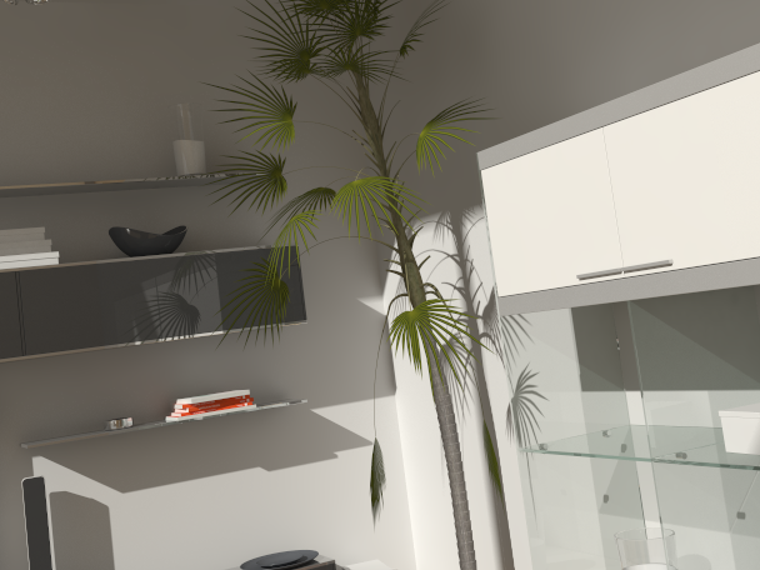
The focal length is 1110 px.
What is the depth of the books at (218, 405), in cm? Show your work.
Opposite edges: (173, 411), (253, 400)
Real size ≈ 30.6 cm
Apparent size = √((253 − 173)² + (411 − 400)²) = 81 px
Distance = focal length × real size / apparent size = 1110 × 30.6 / 81 = 419.3 cm
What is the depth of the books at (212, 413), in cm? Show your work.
Opposite edges: (164, 420), (257, 408)
Real size ≈ 35.7 cm
Apparent size = √((257 − 164)² + (420 − 408)²) = 94 px
Distance = focal length × real size / apparent size = 1110 × 35.7 / 94 = 421.6 cm
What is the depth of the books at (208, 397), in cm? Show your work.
Opposite edges: (175, 402), (249, 392)
Real size ≈ 28.2 cm
Apparent size = √((249 − 175)² + (402 − 392)²) = 75 px
Distance = focal length × real size / apparent size = 1110 × 28.2 / 75 = 417.4 cm
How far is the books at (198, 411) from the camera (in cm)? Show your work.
Opposite edges: (168, 416), (254, 404)
Real size ≈ 33.0 cm
Apparent size = √((254 − 168)² + (416 − 404)²) = 87 px
Distance = focal length × real size / apparent size = 1110 × 33.0 / 87 = 421.0 cm
